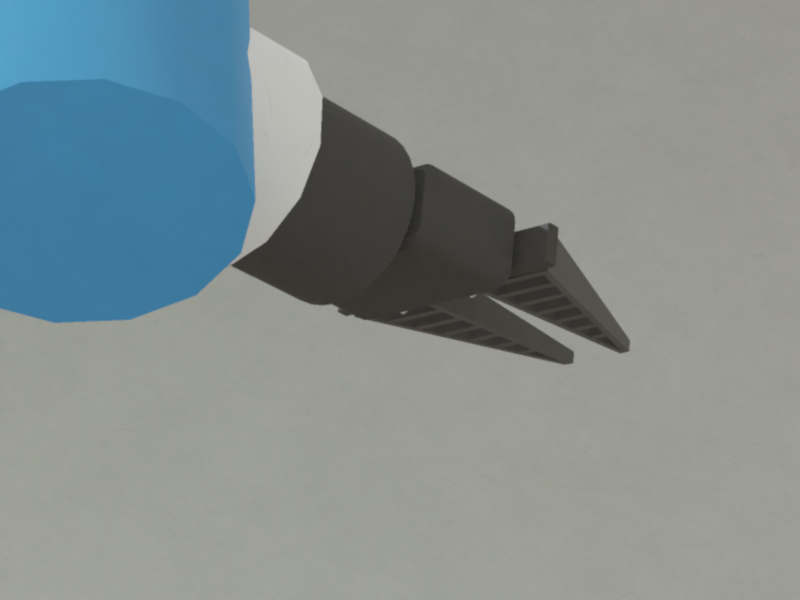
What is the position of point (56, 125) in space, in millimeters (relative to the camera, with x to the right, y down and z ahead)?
(-103, -52, 752)

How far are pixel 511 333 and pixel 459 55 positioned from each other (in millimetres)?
1858

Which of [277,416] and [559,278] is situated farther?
[277,416]

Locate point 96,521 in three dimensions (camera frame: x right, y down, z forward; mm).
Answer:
(-287, 209, 2375)

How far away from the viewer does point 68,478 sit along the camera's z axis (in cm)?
240.8

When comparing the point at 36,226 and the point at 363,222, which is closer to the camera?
the point at 36,226

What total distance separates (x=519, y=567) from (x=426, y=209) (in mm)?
1498

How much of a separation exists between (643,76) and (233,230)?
6.727ft

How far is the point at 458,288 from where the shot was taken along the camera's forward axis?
0.912m

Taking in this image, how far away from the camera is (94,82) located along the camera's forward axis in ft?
2.428

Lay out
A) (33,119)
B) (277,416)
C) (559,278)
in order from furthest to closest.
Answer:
(277,416), (559,278), (33,119)

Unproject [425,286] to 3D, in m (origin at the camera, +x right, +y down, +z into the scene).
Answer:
(0.009, -0.005, 0.914)

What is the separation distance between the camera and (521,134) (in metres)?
2.736

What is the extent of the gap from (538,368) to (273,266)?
166.0 cm

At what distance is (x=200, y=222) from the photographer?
2.582 feet

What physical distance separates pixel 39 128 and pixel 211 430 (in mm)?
1710

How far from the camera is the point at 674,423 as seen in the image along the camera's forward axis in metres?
2.469

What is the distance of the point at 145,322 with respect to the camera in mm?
2543

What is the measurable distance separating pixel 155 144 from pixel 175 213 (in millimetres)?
31

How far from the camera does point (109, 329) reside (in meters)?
2.536

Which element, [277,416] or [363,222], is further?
[277,416]

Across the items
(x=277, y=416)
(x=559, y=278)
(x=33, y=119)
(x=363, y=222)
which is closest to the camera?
(x=33, y=119)

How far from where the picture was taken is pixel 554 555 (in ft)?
7.740
